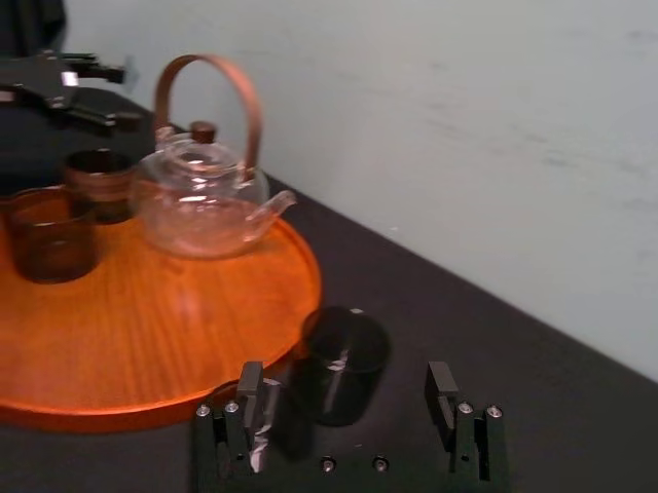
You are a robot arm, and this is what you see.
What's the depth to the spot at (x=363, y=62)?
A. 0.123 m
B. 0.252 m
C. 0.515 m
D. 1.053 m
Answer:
C.
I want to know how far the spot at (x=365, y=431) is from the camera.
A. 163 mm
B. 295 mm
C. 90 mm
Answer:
B.
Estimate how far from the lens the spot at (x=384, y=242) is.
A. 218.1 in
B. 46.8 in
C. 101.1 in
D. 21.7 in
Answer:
D.
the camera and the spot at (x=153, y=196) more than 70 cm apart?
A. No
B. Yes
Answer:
A.
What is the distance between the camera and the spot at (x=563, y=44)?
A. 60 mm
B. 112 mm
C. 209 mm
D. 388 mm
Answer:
D.
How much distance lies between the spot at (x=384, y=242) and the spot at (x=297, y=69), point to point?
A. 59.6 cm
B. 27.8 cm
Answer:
B.
